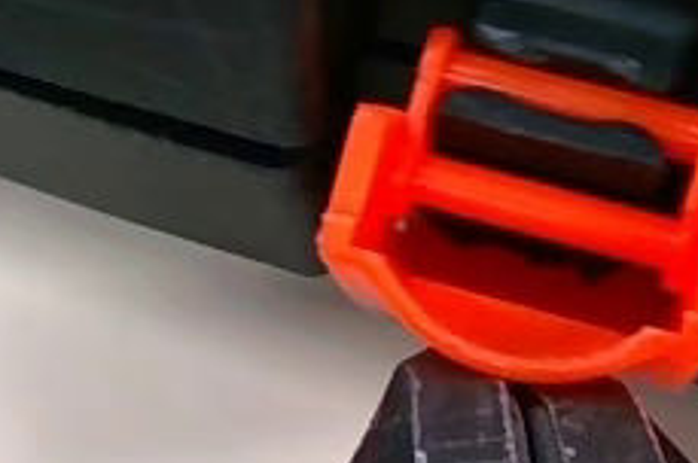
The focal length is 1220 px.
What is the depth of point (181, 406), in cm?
11.9
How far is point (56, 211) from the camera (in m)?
0.13
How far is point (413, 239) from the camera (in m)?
0.09
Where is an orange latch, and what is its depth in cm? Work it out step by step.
Position in the image: (534, 211)
Opposite edges: (500, 375), (576, 77)
Apparent size = sqrt((576 - 500)^2 + (375 - 77)^2) = 308 px
Actual size: about 2.1 cm
Distance from the camera = focal length * actual size / apparent size = 1220 * 2.1 / 308 = 8.3 cm
